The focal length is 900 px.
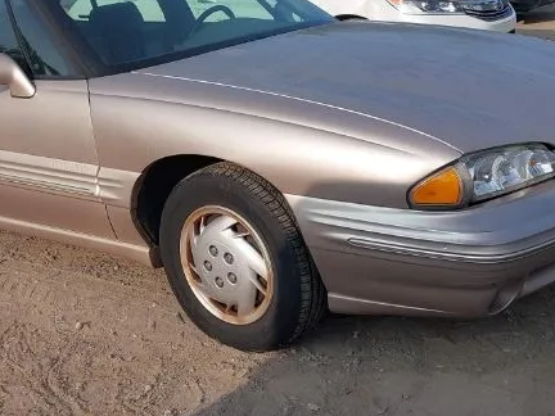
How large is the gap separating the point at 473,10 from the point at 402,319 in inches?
198

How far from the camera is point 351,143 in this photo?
9.70 feet

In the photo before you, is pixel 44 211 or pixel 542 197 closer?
pixel 542 197

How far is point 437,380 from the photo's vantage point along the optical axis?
3157 mm

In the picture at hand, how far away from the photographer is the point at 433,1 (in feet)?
25.9

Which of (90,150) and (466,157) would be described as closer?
(466,157)

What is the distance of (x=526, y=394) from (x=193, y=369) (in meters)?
1.16

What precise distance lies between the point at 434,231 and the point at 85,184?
1.48 meters

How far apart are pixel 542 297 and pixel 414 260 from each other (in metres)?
0.97

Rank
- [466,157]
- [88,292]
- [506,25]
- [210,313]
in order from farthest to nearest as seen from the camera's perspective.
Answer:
[506,25]
[88,292]
[210,313]
[466,157]

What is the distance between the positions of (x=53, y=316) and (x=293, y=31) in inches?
66.7

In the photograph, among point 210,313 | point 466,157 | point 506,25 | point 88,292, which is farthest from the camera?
point 506,25

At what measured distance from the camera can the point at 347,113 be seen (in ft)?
10.0

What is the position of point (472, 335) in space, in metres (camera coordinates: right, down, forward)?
(0.71, 0.47, 3.42)

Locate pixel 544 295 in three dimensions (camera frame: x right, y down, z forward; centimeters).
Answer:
(105, 34, 366)

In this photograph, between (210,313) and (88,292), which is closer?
(210,313)

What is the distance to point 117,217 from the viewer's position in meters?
3.57

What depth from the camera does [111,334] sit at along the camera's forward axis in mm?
3681

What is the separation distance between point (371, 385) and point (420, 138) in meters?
0.88

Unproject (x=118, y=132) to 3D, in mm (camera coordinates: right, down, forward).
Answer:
(-616, -291, 3444)

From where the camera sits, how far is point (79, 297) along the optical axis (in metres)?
4.04

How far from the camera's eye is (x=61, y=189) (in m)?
3.69

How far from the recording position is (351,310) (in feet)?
10.4
